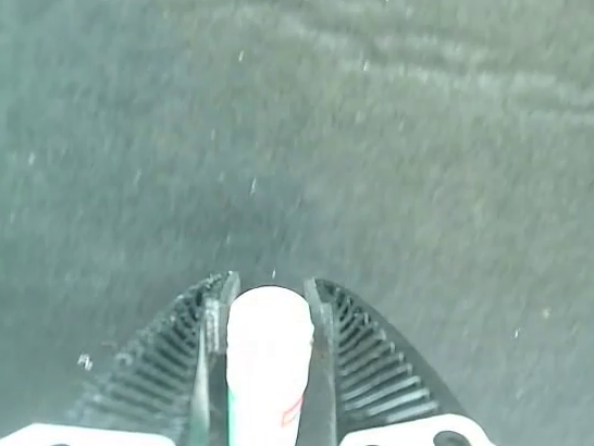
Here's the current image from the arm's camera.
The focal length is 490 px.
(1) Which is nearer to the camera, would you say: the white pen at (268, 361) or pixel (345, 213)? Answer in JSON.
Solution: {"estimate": "white pen at (268, 361)"}
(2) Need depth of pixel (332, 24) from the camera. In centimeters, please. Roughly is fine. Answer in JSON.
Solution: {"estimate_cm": 13}
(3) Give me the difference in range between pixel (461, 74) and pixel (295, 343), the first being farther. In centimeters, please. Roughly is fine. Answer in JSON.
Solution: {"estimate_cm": 2}
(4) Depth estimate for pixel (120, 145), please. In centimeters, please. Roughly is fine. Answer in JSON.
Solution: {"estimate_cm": 14}
